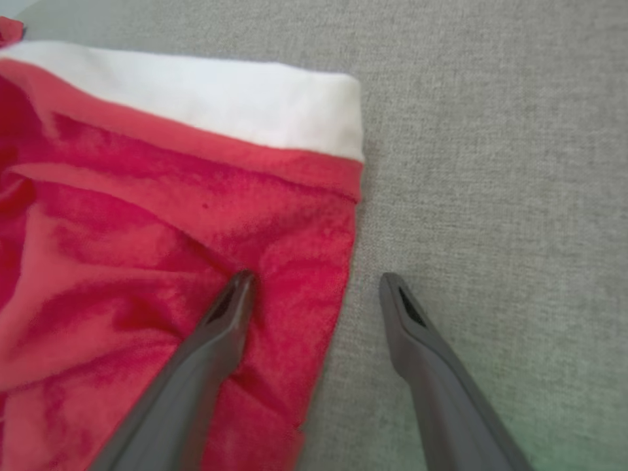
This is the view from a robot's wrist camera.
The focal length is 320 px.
(1) Please report the distance between the lens and point <613, 418>. Reply in plain English.
Solution: 6.7 cm or so.
(2) Report the depth value at point <330, 261>. Reply in plain English.
Solution: 9.5 cm, roughly.
(3) For point <466, 80> and point <611, 234>, which is farther from the camera? Reply in plain English.
Solution: Point <466, 80>, it's more distant.
(4) So how far away from us is point <407, 393> in this picture? Reply in plain English.
Solution: Looks like 8.2 cm.
(5) Tell me the distance between the camera and point <494, 253>. Reply in plain English.
Solution: Maybe 8.5 cm.
(6) At what distance from the camera does point <307, 62> appear? Reply in plain English.
Solution: About 13.3 cm from the camera.
(7) Can you estimate how far point <330, 261> is from point <407, 393>? Reply in plain English.
Solution: About 4.0 cm, straight-line.
